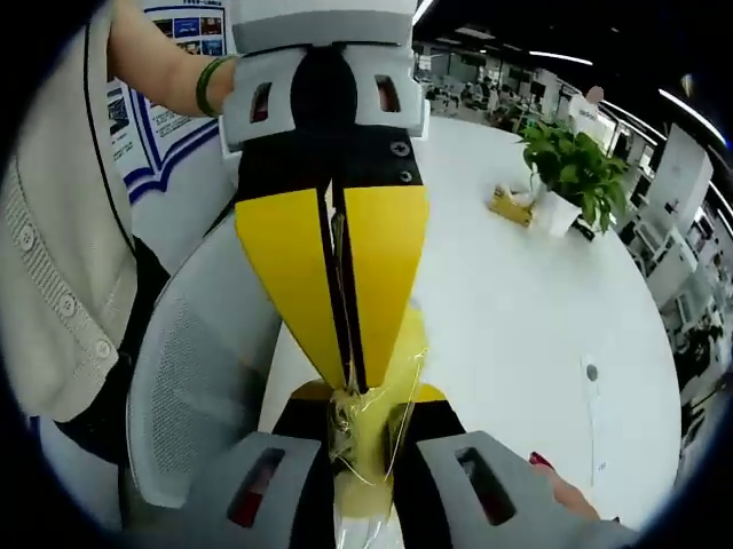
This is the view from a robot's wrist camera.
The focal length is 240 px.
(1) Of the white table at <538, 297> and the spot at pixel <372, 254>, which is a longer way from the camera?
Solution: The white table at <538, 297>
(2) the depth at the spot at pixel <321, 320>?
Solution: Around 2.6 in
(3) Need depth of the spot at pixel <385, 205> from the camera.
Solution: Around 2.6 in
(4) I'd like the distance from the camera to the spot at pixel <537, 165>.
Solution: Around 20.3 in
(5) I need the actual distance from the white table at <538, 297> to the spot at pixel <372, 254>, not the on-screen one.
Solution: Around 20.1 in
(6) Estimate how far from the lens the spot at pixel <452, 168> is.
Solution: Around 30.9 in
(7) Compute the norm of the vector from the spot at pixel <219, 204> to the spot at pixel <329, 138>.
Solution: Around 85.7 in
